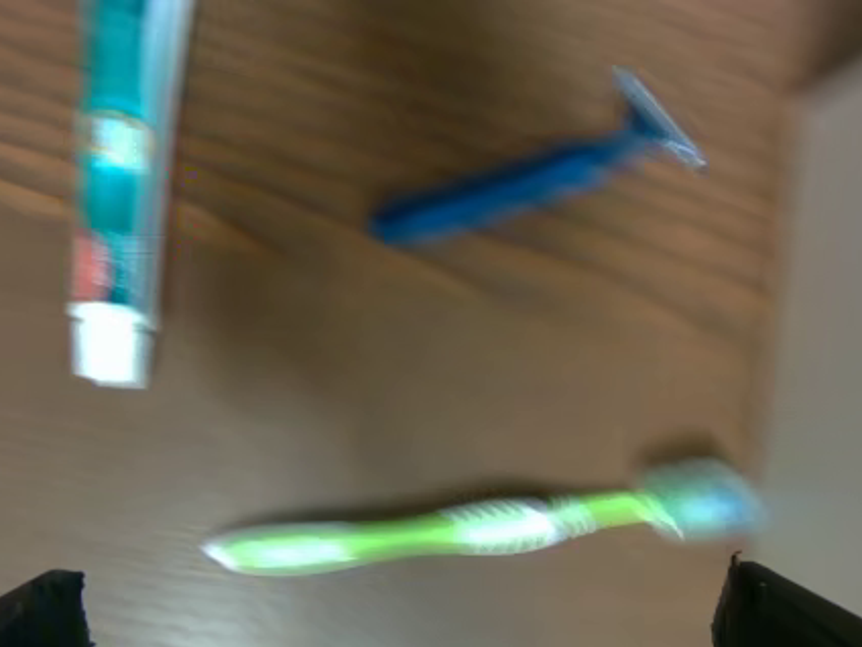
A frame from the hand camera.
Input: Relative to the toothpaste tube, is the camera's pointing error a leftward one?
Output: No
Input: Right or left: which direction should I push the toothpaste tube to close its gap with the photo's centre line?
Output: Right
